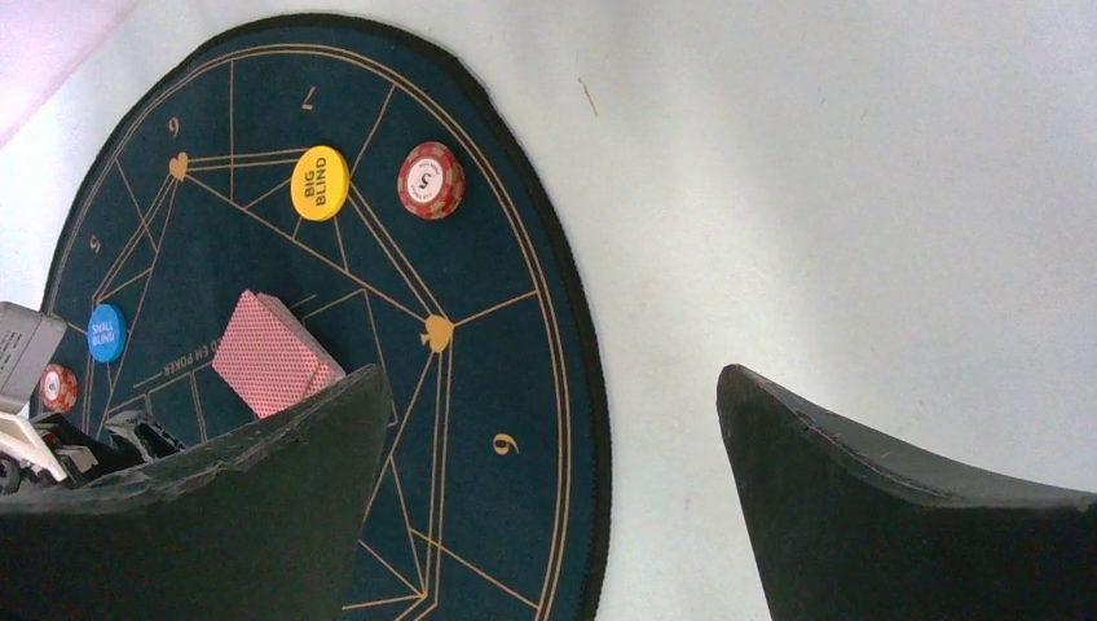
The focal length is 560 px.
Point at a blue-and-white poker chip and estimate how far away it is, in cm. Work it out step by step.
Location: (108, 322)
Edges: (106, 304), (106, 361)
Apparent span = 361 - 304 = 57 px
True span ≈ 4.9 cm
Distance from the camera = focal length · true span / apparent span = 560 · 4.9 / 57 = 48.1 cm
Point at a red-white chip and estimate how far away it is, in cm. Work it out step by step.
Location: (432, 174)
Edges: (416, 213), (448, 148)
Apparent span = √((448 - 416)² + (213 - 148)²) = 72 px
True span ≈ 4.2 cm
Distance from the camera = focal length · true span / apparent span = 560 · 4.2 / 72 = 32.7 cm
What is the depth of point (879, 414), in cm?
23.5
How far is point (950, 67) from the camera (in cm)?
22.9
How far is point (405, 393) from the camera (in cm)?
34.0
